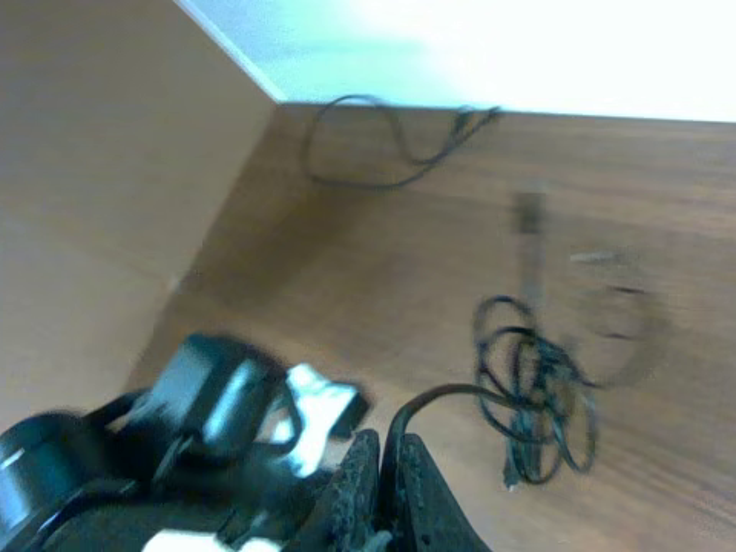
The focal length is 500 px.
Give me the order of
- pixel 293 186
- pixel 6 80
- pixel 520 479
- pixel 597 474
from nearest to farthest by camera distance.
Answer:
pixel 597 474 < pixel 520 479 < pixel 6 80 < pixel 293 186

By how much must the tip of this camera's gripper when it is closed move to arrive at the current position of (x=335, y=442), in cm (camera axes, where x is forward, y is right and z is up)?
(28.9, -3.0, -9.3)

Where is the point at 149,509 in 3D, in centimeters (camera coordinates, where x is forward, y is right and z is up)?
(26.3, -11.3, -12.1)

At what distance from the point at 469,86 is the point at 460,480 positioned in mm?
533

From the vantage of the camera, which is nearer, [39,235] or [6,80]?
[6,80]

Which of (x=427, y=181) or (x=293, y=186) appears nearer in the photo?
(x=427, y=181)

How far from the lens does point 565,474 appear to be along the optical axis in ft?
1.626

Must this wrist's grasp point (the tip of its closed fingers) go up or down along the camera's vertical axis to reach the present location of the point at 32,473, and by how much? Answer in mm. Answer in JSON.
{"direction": "down", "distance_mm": 60}

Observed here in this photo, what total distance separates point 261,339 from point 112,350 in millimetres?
297

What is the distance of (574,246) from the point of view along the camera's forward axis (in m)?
0.588

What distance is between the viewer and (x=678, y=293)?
19.98 inches

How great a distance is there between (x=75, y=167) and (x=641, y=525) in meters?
0.862

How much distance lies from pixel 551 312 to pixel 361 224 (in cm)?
33.0

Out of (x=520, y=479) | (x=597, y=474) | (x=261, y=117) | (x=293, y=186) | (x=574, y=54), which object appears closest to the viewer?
(x=597, y=474)

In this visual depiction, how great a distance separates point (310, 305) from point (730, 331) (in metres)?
0.534

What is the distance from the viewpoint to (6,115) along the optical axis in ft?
2.264

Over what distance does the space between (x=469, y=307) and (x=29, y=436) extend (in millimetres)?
475

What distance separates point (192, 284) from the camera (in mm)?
931

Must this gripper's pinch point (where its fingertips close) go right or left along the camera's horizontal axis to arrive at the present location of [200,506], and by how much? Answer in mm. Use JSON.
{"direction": "left", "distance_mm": 103}

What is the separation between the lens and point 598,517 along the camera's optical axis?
0.466 meters

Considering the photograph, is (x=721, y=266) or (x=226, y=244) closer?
(x=721, y=266)

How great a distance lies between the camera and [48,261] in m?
0.774

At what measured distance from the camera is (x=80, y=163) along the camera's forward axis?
77.4 cm

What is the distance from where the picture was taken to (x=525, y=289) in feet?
1.960

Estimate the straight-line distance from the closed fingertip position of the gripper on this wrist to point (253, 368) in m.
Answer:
0.223

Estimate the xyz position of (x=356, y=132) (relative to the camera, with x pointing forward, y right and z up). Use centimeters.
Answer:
(87.2, -1.9, 25.1)

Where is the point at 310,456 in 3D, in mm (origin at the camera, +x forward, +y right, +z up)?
(370, -42, -133)
